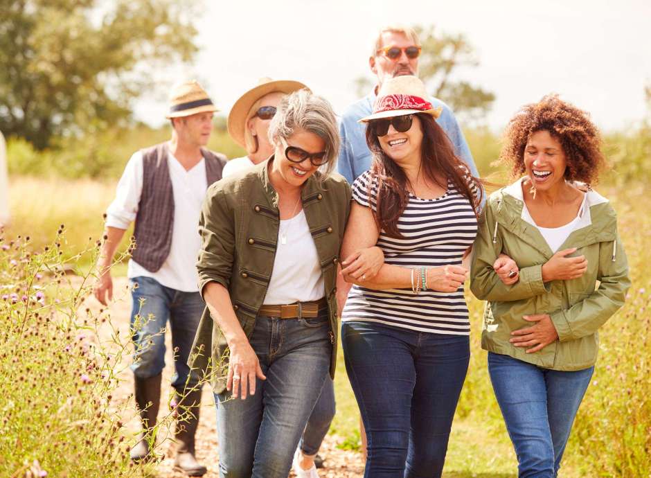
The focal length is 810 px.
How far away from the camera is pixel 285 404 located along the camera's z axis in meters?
3.40

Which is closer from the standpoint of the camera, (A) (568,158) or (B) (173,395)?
(B) (173,395)

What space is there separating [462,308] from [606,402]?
167 centimetres

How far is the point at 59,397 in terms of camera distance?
2.79 m

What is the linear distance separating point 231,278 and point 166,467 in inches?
89.8

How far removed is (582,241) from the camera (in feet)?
12.3

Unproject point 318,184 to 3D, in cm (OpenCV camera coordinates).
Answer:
(-3, -24, 359)

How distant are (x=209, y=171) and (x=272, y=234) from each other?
6.57 ft

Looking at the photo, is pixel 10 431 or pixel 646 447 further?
pixel 646 447

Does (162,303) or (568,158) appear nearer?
(568,158)

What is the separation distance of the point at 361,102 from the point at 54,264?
2.17 meters

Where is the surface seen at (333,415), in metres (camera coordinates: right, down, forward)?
(0.05, 1.03, 4.71)

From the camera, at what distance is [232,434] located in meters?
3.40

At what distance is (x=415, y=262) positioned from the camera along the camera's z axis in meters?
3.62

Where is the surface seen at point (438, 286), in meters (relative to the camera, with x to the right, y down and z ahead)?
(0.49, 0.21, 3.50)

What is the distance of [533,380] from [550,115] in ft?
4.07

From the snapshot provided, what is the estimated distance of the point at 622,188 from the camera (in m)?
16.4

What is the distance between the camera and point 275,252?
345cm

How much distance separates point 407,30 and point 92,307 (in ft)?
21.9

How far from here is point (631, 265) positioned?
7.46m

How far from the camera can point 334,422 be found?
21.9 ft

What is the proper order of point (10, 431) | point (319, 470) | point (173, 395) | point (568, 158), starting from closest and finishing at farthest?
1. point (10, 431)
2. point (173, 395)
3. point (568, 158)
4. point (319, 470)

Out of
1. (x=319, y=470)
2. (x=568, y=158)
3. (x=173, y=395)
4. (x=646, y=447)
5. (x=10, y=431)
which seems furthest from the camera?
(x=319, y=470)
